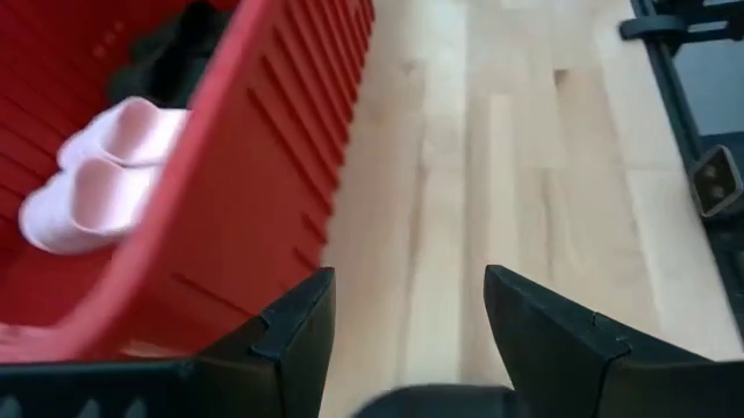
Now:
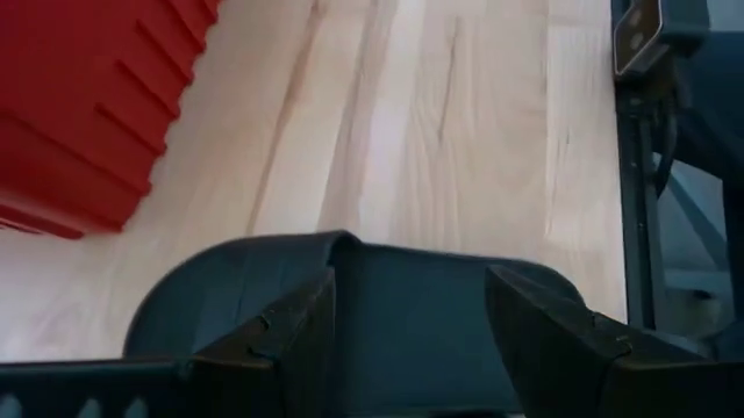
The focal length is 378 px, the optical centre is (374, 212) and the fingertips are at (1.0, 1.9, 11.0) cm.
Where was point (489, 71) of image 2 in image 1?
[582, 217]
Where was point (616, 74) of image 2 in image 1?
[703, 216]
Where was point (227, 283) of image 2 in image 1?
out of view
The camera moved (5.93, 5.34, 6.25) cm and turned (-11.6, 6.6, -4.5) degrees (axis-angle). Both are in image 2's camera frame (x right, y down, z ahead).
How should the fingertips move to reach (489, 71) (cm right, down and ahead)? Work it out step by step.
Match in image 1: (582, 217)
Lens distortion: small
Corrected for the turn = (582, 217) rotated by (11.6, -6.6, 4.5) degrees = (533, 156)
Disparity in y = 156 - 71 = 85 px
Pixels from centre = 156 - 212 = -56 px
Depth = (focal length · move down - pixels from centre · move ahead) / disparity = (378 · 5.34 - (-56) · 6.25) / 85 = (2018.52 - (-350)) / 85 = 2368.52 / 85 = 27.9 cm
Right of the camera = (x - centre x) · depth / focal length = (489 - 374) · 27.9 / 378 = 8.5 cm
Down from the camera = (y - centre y) · depth / focal length = (71 - 212) · 27.9 / 378 = -10.4 cm
From the fingertips = (right, down, depth) - fingertips = (8.5, -10.4, 27.9) - (1.0, 1.9, 11.0) = (7.5, -12.3, 16.9) cm
Between the fingers? no
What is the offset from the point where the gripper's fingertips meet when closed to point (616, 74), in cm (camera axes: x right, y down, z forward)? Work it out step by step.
Match in image 1: (703, 216)
Lens distortion: small
Corrected for the turn = (703, 216) rotated by (11.6, -6.6, 4.5) degrees = (638, 164)
Disparity in y = 164 - 74 = 90 px
Pixels from centre = 164 - 212 = -48 px
Depth = (focal length · move down - pixels from centre · move ahead) / disparity = (378 · 5.34 - (-48) · 6.25) / 90 = (2018.52 - (-300)) / 90 = 2318.52 / 90 = 25.8 cm
Right of the camera ≈ 16.7 cm
Down from the camera ≈ -9.6 cm
From the fingertips = (right, down, depth) - fingertips = (16.7, -9.6, 25.8) - (1.0, 1.9, 11.0) = (15.7, -11.5, 14.8) cm
Between the fingers? no
